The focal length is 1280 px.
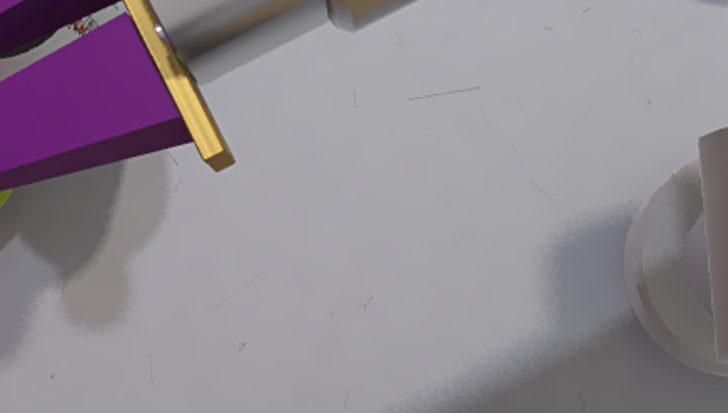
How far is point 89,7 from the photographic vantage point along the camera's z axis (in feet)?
1.094

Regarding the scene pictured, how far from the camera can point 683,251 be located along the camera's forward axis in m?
0.634

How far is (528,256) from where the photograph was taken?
2.199 feet

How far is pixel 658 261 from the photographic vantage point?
0.634 m

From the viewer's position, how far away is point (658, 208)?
63.7cm

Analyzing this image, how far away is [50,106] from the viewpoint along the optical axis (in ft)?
1.001
